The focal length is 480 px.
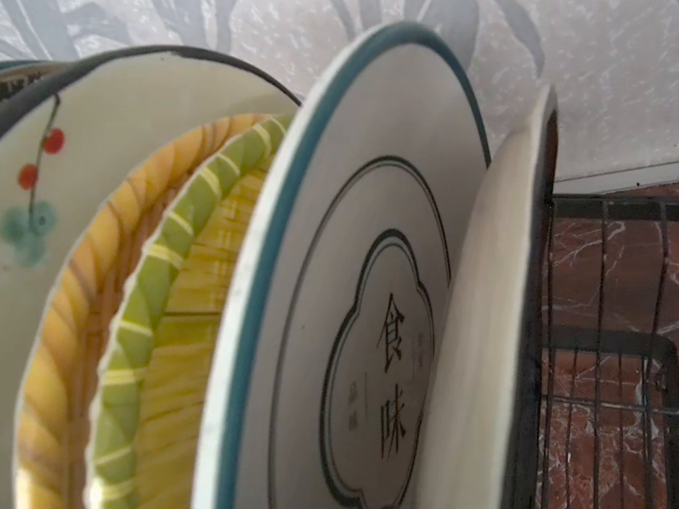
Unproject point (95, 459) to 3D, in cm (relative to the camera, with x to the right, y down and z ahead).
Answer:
(-4.5, 3.7, 10.2)

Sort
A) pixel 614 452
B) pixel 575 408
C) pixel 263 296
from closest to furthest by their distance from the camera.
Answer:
pixel 263 296, pixel 614 452, pixel 575 408

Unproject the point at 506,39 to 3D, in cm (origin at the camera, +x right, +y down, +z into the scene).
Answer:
(13.9, -16.7, 37.8)

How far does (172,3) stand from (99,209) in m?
0.334

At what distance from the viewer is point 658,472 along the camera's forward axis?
33.8 centimetres

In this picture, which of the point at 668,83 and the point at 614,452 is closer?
the point at 614,452

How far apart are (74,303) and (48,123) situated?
40 mm

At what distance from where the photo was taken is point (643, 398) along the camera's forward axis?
0.364m

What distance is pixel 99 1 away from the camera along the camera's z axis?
408 millimetres

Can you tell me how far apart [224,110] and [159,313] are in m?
0.074

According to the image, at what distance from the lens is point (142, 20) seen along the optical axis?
417 mm

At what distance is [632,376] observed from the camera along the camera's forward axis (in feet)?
1.229

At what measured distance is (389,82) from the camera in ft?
0.343

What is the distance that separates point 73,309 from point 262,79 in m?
0.094

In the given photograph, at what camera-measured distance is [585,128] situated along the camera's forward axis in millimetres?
441

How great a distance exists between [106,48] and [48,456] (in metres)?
0.413

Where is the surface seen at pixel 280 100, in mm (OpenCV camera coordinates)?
(-19, -52, 180)

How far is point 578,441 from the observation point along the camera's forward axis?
37.2 cm

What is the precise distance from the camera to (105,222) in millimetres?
123

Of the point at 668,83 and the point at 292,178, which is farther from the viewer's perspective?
the point at 668,83

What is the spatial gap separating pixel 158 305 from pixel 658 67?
1.452ft

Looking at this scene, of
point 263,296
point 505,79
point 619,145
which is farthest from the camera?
point 619,145

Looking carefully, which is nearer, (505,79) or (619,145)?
(505,79)
